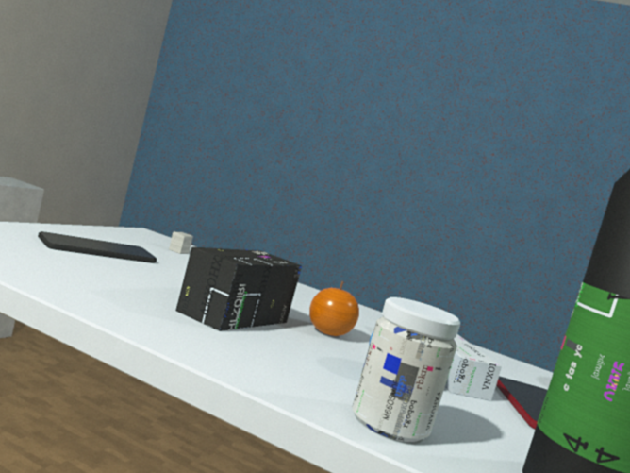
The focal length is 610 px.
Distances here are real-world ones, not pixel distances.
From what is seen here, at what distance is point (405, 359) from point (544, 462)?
124 millimetres

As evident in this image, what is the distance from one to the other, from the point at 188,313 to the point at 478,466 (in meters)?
0.331

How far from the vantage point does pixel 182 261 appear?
942 mm

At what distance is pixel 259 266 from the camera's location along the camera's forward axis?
26.00 inches

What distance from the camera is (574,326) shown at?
0.461 m

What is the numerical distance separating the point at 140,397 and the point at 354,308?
7.131 ft

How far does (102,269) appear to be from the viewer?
755 millimetres

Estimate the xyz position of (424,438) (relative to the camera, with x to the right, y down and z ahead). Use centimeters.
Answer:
(8.8, 16.3, 49.7)

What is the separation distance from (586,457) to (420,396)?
119 mm

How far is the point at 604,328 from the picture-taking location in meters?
0.436

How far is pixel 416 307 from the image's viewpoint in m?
0.493

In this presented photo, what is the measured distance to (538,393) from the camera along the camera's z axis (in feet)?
2.325

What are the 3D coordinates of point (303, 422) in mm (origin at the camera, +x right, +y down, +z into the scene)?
(-9, 141, 465)

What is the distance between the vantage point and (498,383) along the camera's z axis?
28.12 inches

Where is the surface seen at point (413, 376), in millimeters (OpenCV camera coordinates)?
(74, 105, 466)

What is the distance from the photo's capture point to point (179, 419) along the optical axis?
254.9 centimetres
